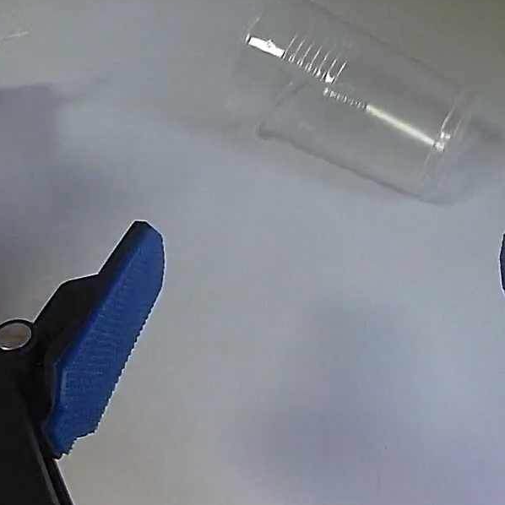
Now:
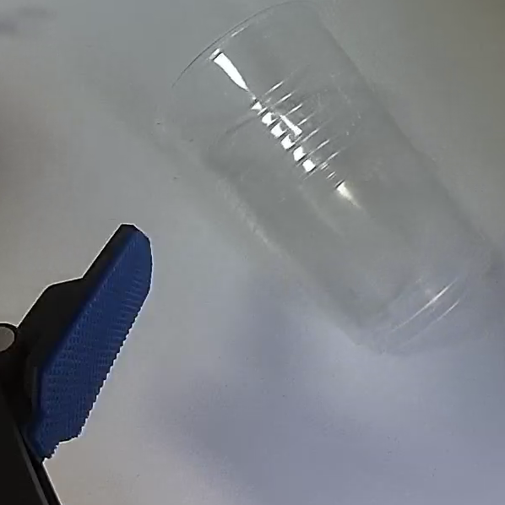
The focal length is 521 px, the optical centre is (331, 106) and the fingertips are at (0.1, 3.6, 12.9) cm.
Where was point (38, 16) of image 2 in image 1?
[100, 83]
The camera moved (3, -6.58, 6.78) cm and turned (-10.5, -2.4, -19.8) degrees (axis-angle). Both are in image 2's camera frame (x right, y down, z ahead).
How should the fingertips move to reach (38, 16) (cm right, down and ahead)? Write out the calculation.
Match in image 1: (100, 83)
Lens distortion: too large to triangulate
Depth ~ 21.3 cm
Right of the camera ~ -13.7 cm
Down from the camera ~ -4.2 cm
Offset = (right, down, depth) - fingertips = (-13.7, -4.2, 21.3) - (0.1, 3.6, 12.9) = (-13.8, -7.8, 8.4) cm
Would closing now pinch that exact spot? no
